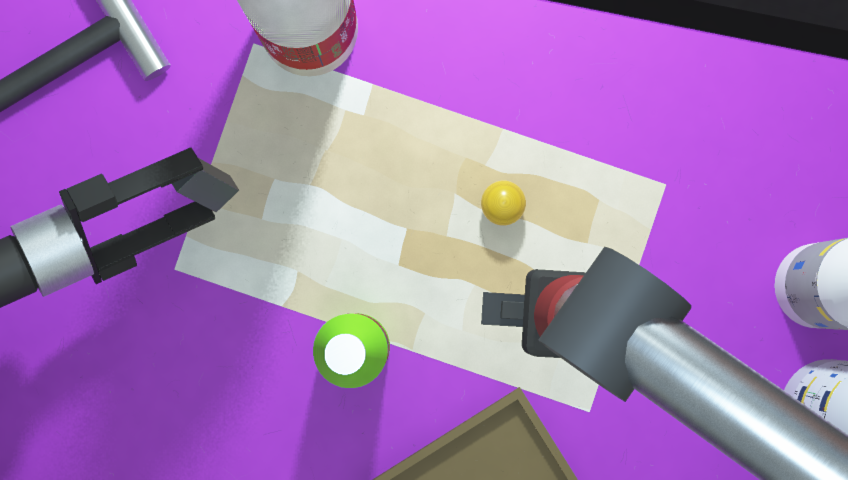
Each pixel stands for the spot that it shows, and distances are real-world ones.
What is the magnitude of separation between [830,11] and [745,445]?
1.441m

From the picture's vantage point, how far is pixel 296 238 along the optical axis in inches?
55.58

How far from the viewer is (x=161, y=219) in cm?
134.6

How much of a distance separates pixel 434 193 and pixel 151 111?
265 mm

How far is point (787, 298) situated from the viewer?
4.497ft

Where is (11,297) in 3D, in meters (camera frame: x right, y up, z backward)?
(-0.331, -0.046, -1.267)

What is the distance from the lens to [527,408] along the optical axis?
1392 mm

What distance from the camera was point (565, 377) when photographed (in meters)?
1.408

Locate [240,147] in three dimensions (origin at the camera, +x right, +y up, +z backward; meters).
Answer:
(-0.165, 0.083, -1.415)

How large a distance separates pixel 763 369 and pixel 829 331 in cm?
6.8

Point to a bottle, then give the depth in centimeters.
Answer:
(351, 350), 117.7 centimeters

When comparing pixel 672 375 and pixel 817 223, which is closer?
pixel 672 375

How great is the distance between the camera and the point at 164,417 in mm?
1405

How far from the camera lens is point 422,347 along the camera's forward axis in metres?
1.408

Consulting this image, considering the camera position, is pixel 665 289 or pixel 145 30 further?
pixel 145 30

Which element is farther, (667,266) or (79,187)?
(667,266)

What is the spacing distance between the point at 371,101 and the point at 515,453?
340 mm

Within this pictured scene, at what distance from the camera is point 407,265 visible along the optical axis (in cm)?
141.1
